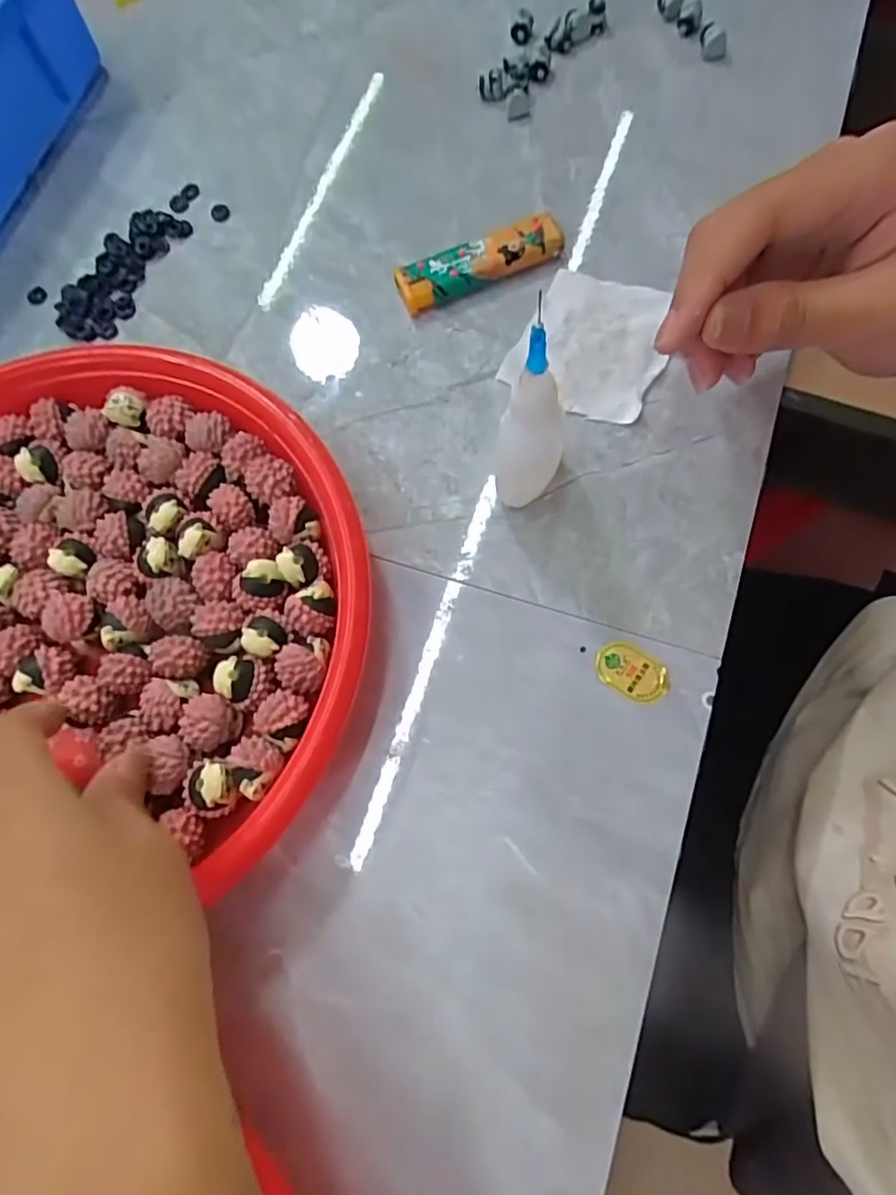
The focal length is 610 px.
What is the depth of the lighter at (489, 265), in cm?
28.3
